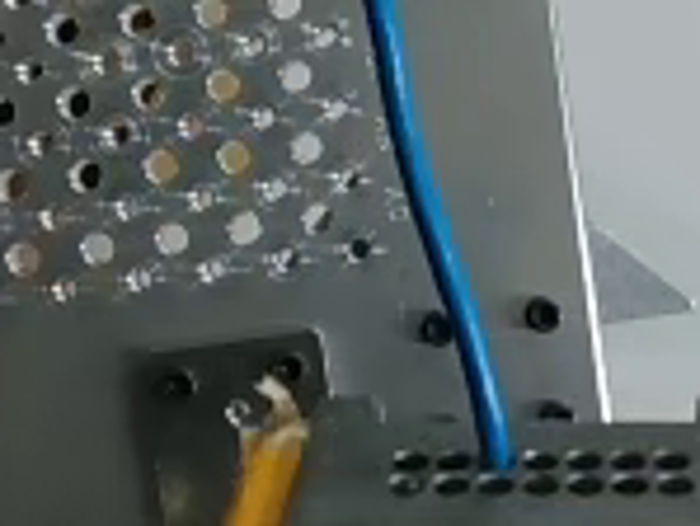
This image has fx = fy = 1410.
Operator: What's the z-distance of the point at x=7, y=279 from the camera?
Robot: about 0.40 m
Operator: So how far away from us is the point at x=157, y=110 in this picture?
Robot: about 0.40 m
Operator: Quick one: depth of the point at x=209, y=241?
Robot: about 0.40 m
